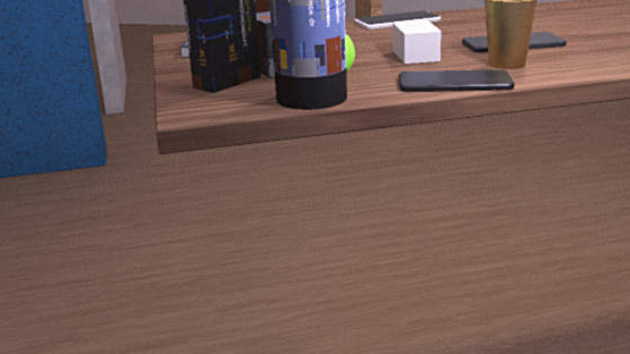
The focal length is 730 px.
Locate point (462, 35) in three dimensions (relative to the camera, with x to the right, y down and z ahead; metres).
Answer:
(0.241, -0.230, 1.167)

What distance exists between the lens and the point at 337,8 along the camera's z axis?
0.825m

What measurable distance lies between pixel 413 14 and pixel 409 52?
311mm

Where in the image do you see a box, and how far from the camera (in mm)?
(220,19), 912 mm

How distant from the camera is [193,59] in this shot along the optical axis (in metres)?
0.935

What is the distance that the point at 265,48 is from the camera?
3.205ft

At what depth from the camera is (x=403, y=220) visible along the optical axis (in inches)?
86.38

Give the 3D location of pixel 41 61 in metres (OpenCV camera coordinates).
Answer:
(-0.930, -0.393, 2.512)

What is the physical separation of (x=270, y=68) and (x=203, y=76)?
0.321ft

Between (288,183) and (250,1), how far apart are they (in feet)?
5.124

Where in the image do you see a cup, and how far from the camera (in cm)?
(509, 27), 94.8 cm

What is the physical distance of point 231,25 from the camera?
927 millimetres

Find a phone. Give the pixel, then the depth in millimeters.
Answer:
[455, 81], 909 millimeters

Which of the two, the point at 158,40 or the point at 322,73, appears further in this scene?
the point at 158,40

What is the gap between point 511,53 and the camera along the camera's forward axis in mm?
965

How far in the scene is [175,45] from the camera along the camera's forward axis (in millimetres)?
1182

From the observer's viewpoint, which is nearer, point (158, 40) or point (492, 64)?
point (492, 64)

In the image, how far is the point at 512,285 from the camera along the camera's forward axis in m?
1.843

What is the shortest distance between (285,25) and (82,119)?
196.2 centimetres
